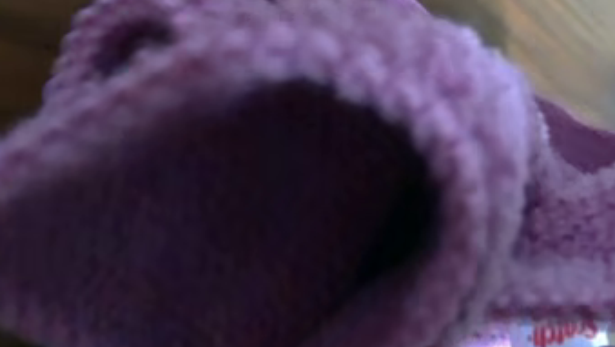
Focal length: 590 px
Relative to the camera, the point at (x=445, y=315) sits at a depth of 2.4 inches.
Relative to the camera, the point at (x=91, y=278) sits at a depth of 2.5 inches.
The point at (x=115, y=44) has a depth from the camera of 2.9 inches.
